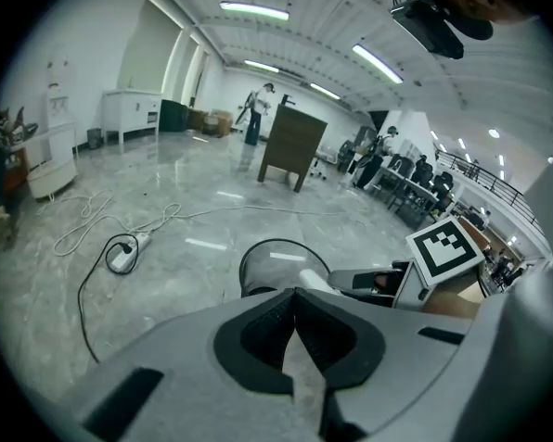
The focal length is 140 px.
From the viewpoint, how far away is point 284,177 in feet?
5.772

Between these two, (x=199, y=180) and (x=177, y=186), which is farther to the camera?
(x=199, y=180)

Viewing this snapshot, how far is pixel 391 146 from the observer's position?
219.5 centimetres

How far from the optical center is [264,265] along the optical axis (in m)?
0.450

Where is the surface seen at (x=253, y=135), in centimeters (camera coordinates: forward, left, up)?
(294.7, 55.1, 195.7)

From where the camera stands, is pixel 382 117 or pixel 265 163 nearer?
pixel 265 163

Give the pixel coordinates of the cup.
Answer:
(315, 282)

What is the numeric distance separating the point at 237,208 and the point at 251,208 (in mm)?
102

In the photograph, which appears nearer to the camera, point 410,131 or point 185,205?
point 185,205

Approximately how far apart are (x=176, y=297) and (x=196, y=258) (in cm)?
17.8

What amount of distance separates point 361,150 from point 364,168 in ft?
5.453

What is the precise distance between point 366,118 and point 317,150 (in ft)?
16.856

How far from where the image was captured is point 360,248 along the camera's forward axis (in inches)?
37.83

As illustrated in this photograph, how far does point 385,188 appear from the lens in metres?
2.869

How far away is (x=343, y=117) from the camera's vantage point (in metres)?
4.650

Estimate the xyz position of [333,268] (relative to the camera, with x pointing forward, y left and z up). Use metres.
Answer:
(0.726, -0.316, -0.267)

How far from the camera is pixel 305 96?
4.357 metres

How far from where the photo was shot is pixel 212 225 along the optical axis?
2.381 ft
